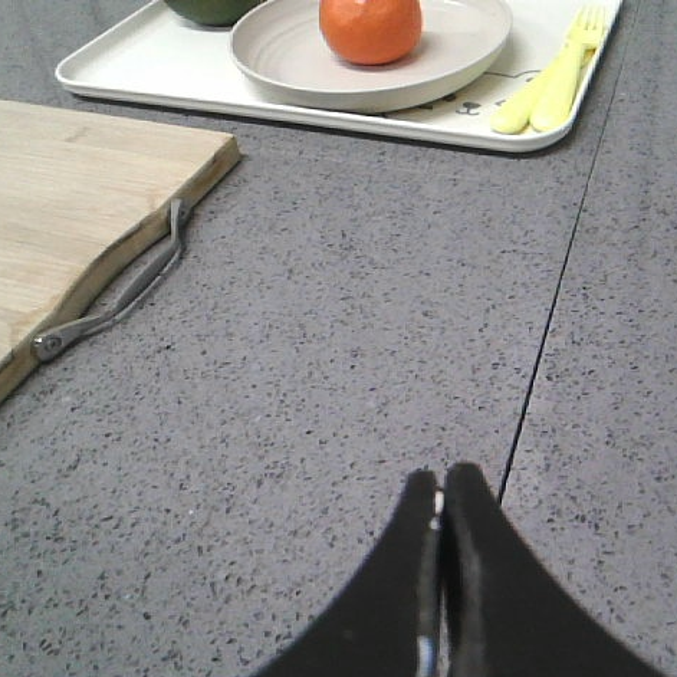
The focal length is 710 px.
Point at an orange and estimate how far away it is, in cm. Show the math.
Pixel: (368, 32)
Opposite edges: (322, 32), (420, 32)
Span in pixels = 420 - 322 = 98 px
Physical span ≈ 6.7 cm
Distance from the camera = focal length · physical span / span in pixels = 710 · 6.7 / 98 = 48.5 cm
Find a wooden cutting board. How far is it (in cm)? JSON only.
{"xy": [81, 186], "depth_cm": 39.9}
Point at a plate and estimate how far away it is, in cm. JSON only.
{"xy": [279, 49], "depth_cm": 53.7}
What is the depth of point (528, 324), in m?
0.33
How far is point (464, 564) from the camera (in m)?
0.08
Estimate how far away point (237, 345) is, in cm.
32.7
